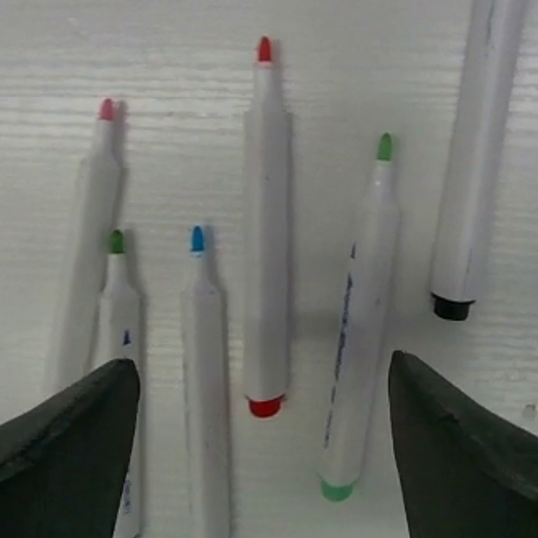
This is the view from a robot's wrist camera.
the white pen at <499, 5> L-R distance from jaws ... 0.063 meters to the right
